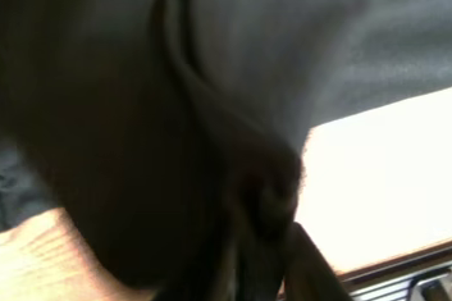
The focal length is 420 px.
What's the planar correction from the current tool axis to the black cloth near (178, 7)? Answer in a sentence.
To line the gripper up with the black cloth near (178, 7) in its own frame, it should move 4 centimeters to the left and 2 centimeters up.

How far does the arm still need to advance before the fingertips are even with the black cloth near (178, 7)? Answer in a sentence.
For the fingertips to be even with the black cloth near (178, 7), the arm must advance 12 centimeters.

